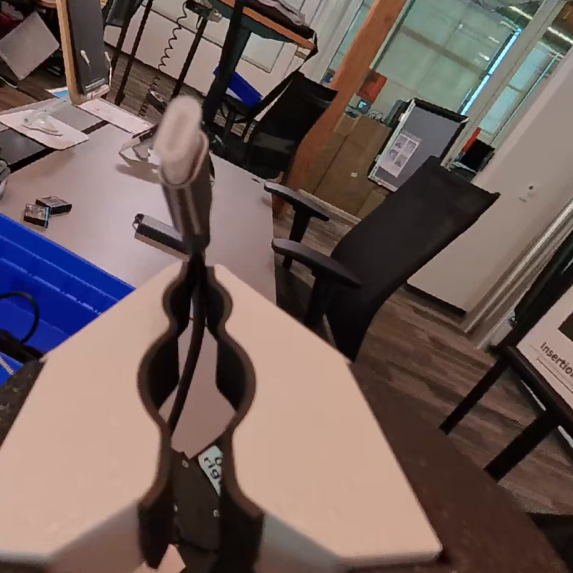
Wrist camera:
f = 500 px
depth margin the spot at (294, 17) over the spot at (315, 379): 9 feet.
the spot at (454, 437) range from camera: 9 feet.
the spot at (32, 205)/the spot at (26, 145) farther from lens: The spot at (26, 145).
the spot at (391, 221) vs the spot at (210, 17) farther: The spot at (210, 17).
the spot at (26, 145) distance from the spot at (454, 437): 8 feet.
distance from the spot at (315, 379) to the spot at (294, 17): 10 feet.
